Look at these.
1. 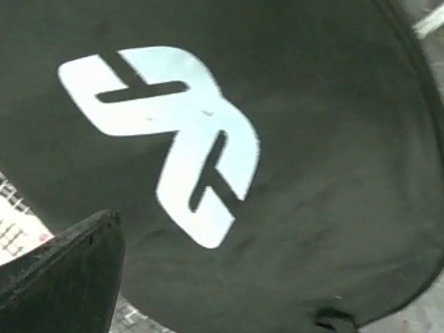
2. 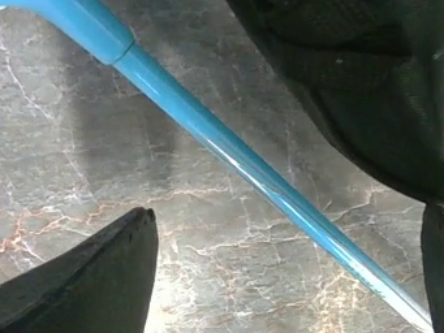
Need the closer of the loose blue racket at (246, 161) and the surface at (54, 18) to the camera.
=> surface at (54, 18)
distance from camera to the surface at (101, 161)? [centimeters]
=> 15.5
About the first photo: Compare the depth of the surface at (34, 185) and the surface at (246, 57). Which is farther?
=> surface at (34, 185)
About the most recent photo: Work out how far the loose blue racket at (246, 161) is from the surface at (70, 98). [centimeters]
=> 4.6
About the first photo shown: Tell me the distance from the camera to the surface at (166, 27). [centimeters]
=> 25.4
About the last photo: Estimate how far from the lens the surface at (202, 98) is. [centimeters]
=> 14.5
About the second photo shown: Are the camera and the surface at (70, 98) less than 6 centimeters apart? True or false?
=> False
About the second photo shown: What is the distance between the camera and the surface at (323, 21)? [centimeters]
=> 8.4
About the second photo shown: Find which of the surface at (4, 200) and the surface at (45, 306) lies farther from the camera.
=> surface at (4, 200)
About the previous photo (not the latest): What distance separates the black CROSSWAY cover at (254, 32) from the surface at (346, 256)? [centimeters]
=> 11.6
